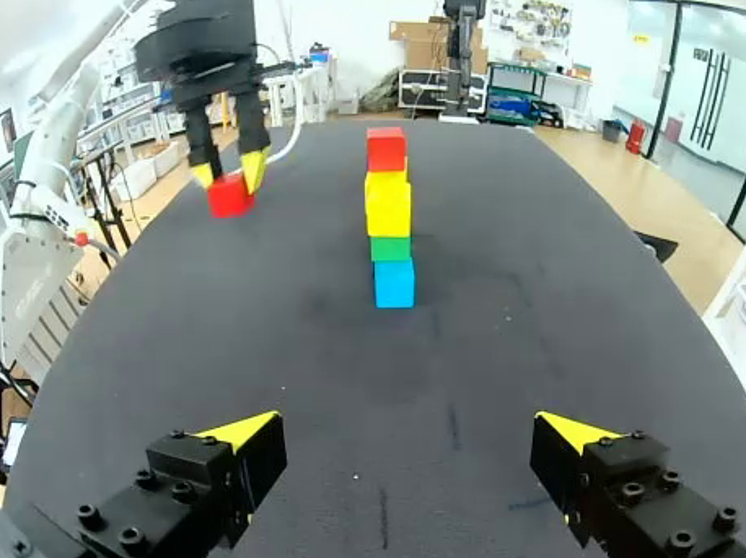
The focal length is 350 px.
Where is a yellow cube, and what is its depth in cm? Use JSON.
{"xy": [386, 199], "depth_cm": 23.0}
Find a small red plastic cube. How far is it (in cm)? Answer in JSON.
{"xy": [227, 196], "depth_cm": 24.3}
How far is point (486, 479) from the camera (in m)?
0.177
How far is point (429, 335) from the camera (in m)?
0.256
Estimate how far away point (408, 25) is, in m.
2.907
